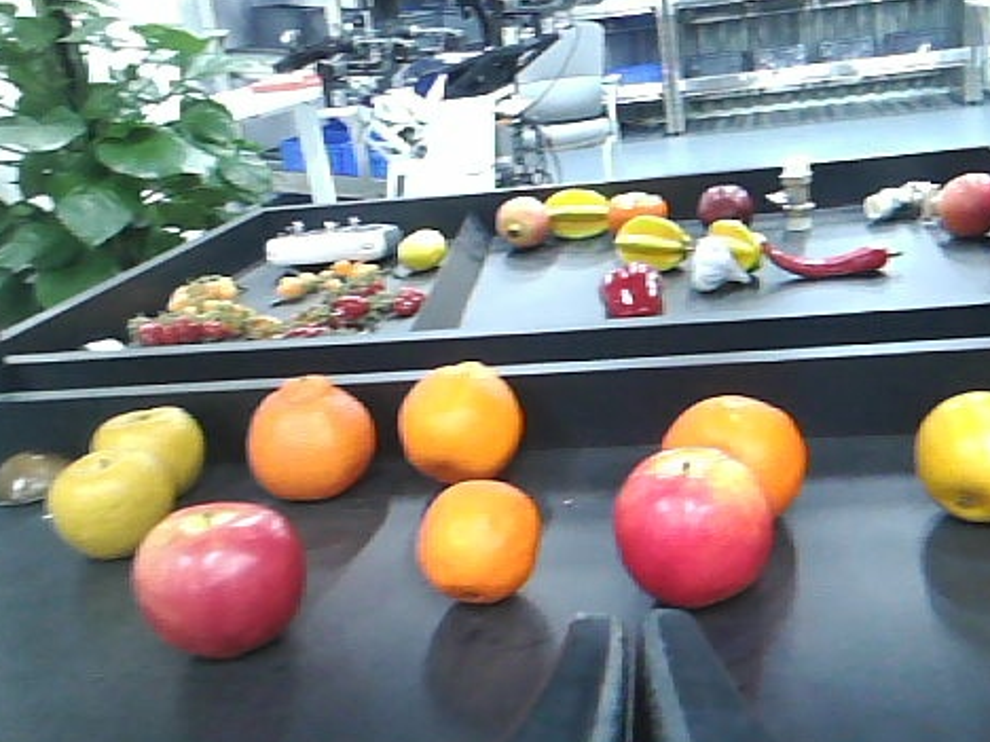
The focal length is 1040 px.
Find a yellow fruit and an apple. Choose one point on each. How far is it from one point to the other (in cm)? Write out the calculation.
Yellow fruit: at (982, 442), depth ≈ 65.2 cm
Apple: at (221, 569), depth ≈ 60.0 cm
Offset across the image ≈ 45.8 cm
Depth offset = 65.2 - 60.0 = 5.2 cm
Distance = sqrt(offset across the image^2 + depth offset^2) = sqrt(45.8^2 + 5.2^2) = 46.1 cm
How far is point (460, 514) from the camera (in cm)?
63.7
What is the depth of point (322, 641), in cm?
64.1
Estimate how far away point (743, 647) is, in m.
0.587
